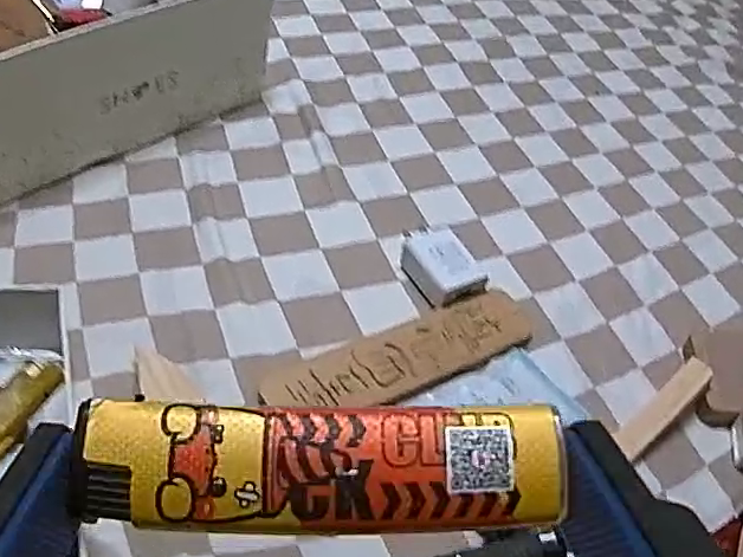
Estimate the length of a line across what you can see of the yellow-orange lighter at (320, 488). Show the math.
True span ≈ 2.0 cm
Edge pixels: (320, 535), (322, 408)
Apparent span = √((322 - 320)² + (535 - 408)²) = 127 px
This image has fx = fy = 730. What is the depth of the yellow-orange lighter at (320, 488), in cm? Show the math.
Distance = focal length · true span / apparent span = 730 · 2.0 / 127 = 11.5 cm
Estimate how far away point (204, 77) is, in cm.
53.2
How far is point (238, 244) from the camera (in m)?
0.464
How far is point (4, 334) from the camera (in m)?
0.360
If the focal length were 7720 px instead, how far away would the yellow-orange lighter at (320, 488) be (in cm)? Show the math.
Distance = focal length · true span / apparent span = 7720 · 2.0 / 127 = 121.6 cm
